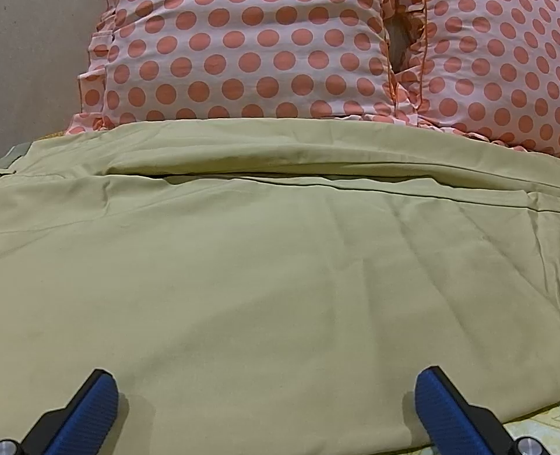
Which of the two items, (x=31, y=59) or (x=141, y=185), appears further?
(x=31, y=59)

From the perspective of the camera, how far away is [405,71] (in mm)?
574

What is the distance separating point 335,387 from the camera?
118mm

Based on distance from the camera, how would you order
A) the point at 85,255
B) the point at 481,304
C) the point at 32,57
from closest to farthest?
1. the point at 481,304
2. the point at 85,255
3. the point at 32,57

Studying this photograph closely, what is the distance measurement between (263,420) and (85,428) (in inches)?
2.27

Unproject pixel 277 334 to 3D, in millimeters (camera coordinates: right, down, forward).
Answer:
(-1, 42, 140)

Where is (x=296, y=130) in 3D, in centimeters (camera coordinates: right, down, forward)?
(1.7, -9.5, 34.3)

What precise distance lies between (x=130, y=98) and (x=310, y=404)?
513 millimetres

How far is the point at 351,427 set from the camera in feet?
0.34

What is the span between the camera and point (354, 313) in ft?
0.49

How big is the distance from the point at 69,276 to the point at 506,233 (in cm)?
27.3

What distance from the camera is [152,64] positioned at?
1.535ft

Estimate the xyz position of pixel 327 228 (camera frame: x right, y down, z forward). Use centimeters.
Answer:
(2.7, 0.0, 20.9)

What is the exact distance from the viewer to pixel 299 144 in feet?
0.98

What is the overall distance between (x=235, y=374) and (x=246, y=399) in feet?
0.04

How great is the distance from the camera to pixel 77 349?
0.13 metres

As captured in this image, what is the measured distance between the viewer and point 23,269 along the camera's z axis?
172 mm

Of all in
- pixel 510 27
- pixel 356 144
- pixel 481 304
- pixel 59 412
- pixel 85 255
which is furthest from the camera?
pixel 510 27

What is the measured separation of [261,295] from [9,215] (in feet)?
0.75

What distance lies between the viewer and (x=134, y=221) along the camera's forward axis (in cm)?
21.4

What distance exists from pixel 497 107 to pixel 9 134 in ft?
3.18

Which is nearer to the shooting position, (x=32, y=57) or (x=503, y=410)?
(x=503, y=410)

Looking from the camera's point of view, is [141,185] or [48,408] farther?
[141,185]
